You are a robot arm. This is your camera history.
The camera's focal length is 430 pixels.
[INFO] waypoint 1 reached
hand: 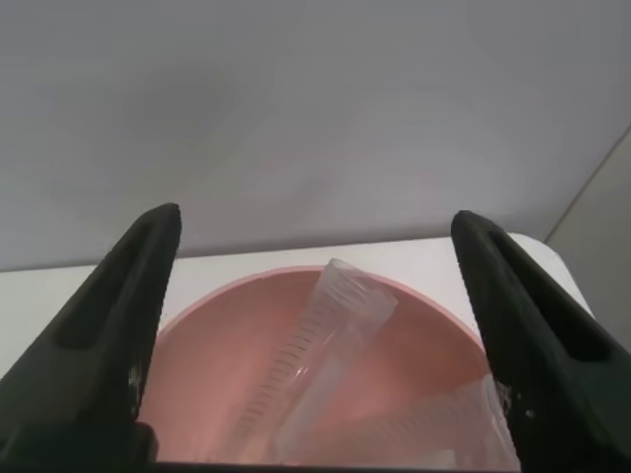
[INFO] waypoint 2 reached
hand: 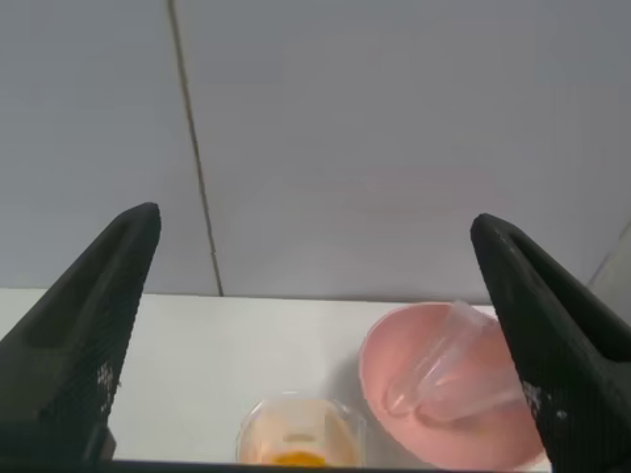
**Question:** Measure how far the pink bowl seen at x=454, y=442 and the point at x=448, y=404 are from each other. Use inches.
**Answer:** 1.2 inches

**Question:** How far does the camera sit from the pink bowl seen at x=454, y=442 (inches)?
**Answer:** 14.6 inches

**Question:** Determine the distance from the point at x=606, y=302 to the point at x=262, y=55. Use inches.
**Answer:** 17.9 inches

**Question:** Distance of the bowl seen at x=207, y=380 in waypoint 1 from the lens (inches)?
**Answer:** 7.2 inches

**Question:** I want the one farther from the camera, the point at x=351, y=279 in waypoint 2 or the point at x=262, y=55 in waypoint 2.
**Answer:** the point at x=351, y=279 in waypoint 2

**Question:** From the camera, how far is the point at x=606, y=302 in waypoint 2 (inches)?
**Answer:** 19.5 inches

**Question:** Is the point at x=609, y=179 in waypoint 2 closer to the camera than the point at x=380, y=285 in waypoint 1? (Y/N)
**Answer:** N

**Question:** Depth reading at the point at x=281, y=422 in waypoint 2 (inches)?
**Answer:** 14.9 inches

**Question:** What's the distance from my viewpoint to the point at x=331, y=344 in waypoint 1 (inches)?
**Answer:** 8.1 inches

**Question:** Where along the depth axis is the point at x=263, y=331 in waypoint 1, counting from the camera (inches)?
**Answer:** 7.7 inches

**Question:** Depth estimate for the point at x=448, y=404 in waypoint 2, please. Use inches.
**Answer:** 14.7 inches

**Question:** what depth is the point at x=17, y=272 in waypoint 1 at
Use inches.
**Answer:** 10.4 inches

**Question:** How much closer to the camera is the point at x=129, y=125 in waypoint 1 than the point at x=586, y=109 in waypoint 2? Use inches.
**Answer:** 6.1 inches

